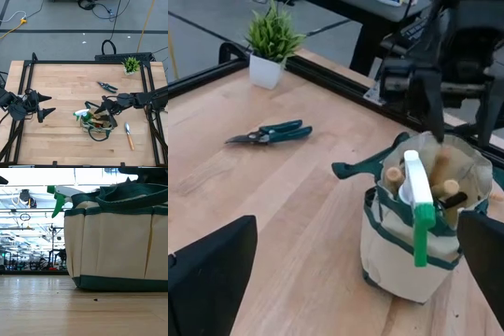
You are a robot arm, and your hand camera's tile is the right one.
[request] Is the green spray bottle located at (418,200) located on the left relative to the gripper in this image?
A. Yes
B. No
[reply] B
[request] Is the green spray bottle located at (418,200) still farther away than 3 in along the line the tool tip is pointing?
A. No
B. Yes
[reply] B
